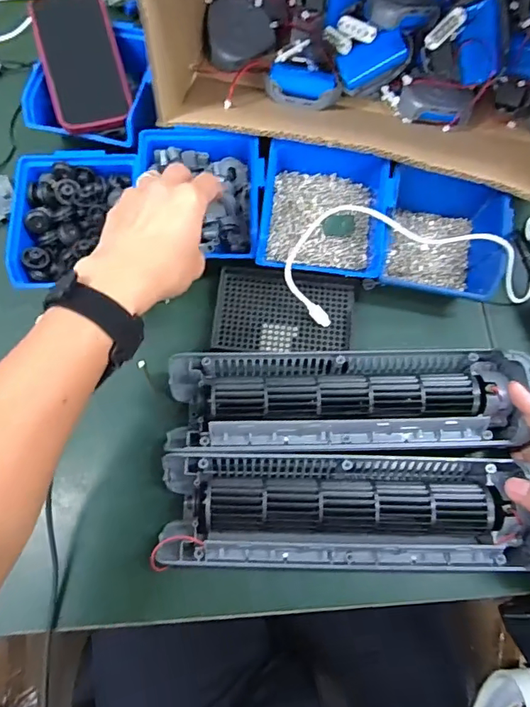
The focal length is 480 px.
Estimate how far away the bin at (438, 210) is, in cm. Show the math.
Edges: (385, 210), (510, 234)
Physical span: about 12.7 cm
Span in the image = sqrt((510 - 385)^2 + (234 - 210)^2) = 127 px
Distance from the camera = focal length * physical span / span in the image = 480 * 12.7 / 127 = 48.0 cm
